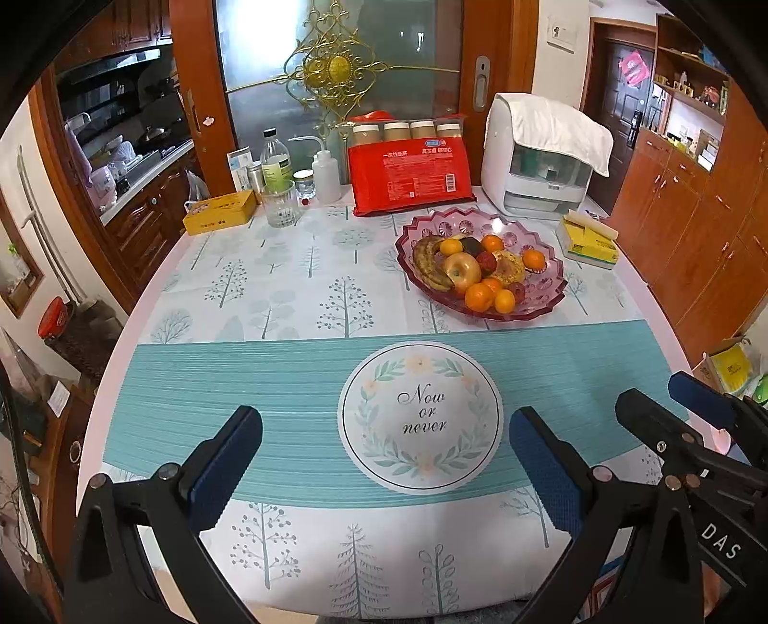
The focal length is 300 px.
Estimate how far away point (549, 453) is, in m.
0.075
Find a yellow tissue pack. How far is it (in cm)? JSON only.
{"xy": [228, 211], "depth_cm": 59.7}
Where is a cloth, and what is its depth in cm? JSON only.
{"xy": [545, 124], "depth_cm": 43.0}
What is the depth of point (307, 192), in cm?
67.0
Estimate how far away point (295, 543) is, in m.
0.243
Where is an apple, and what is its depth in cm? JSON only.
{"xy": [462, 267], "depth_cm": 40.4}
